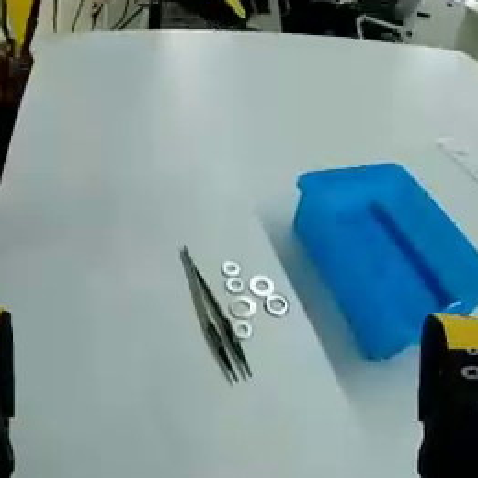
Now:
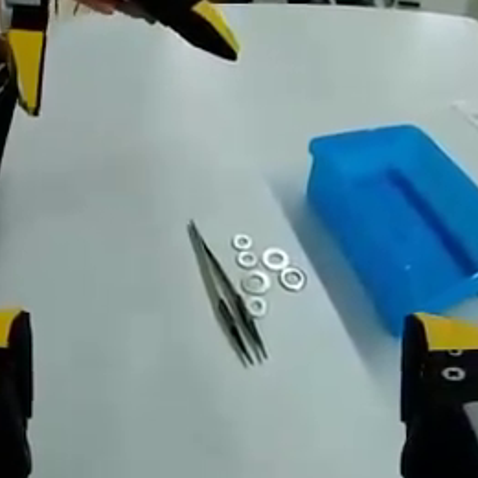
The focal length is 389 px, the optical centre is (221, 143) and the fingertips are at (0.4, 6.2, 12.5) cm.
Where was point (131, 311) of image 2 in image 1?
[124, 329]
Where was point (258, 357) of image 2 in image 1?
[243, 376]
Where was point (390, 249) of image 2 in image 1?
[370, 281]
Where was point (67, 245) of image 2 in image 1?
[62, 263]
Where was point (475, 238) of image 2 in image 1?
[450, 272]
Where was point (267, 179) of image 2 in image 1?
[256, 210]
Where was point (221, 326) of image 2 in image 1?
[209, 346]
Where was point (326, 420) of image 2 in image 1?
[306, 437]
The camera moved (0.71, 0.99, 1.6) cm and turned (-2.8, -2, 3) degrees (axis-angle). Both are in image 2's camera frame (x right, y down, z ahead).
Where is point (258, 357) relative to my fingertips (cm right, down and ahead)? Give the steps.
In image 1: (243, 376)
Lens distortion: too large to triangulate
Depth: about 20.8 cm
Right of the camera: about 2.2 cm
Down from the camera: about 12.9 cm
From the fingertips = (right, down, depth) - fingertips = (2.2, 12.9, 20.8) - (0.4, 6.2, 12.5) = (1.8, 6.7, 8.3) cm
Would closing now pinch that exact spot? no
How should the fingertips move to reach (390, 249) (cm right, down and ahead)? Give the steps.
In image 1: (370, 281)
Lens distortion: too large to triangulate
Depth: about 22.0 cm
Right of the camera: about 10.6 cm
Down from the camera: about 6.6 cm
From the fingertips = (right, down, depth) - fingertips = (10.6, 6.6, 22.0) - (0.4, 6.2, 12.5) = (10.2, 0.4, 9.5) cm
Would closing now pinch that exact spot? no
